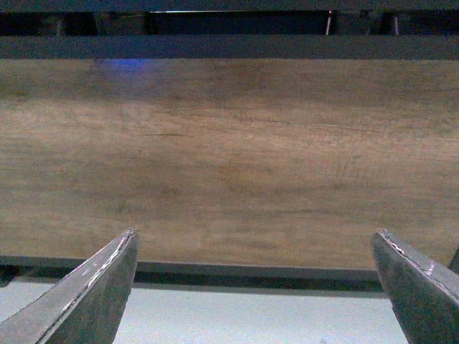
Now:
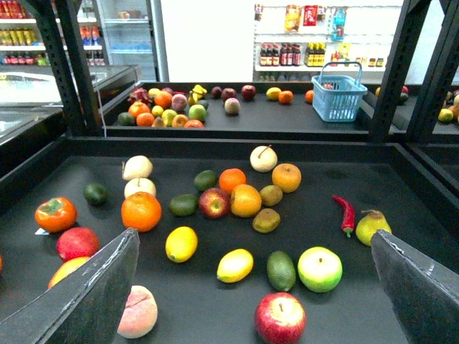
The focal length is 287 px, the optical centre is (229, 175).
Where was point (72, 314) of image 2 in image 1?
on the gripper
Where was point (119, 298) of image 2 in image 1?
on the gripper
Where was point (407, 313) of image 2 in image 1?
on the gripper
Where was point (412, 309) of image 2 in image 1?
on the gripper
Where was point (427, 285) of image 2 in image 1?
on the gripper
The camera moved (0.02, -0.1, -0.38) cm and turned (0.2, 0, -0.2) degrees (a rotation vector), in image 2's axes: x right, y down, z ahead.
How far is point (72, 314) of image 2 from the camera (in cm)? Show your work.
Same point in image 1: it moves with the camera, so can't triangulate
Depth by eye ~ 6.5 cm
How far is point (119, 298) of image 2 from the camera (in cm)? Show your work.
Same point in image 1: it moves with the camera, so can't triangulate
Depth by eye ~ 8.6 cm
